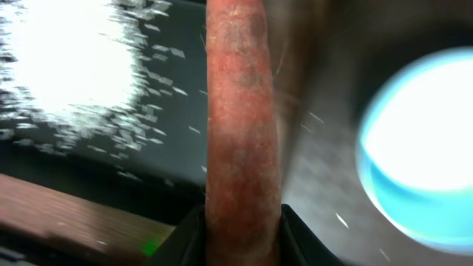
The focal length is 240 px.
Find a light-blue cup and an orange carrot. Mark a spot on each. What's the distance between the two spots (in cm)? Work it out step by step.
Light-blue cup: at (416, 169), depth ~ 18.9 cm
Orange carrot: at (244, 179), depth ~ 7.7 cm
Offset in the image plane ~ 14.0 cm
Depth offset = 18.9 - 7.7 = 11.2 cm
Straight-line distance = sqrt(offset in the image plane**2 + depth offset**2) = sqrt(14.0**2 + 11.2**2) = 17.9 cm
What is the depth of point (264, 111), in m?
0.09
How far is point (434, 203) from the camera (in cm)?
18.2
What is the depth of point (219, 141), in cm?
8.2
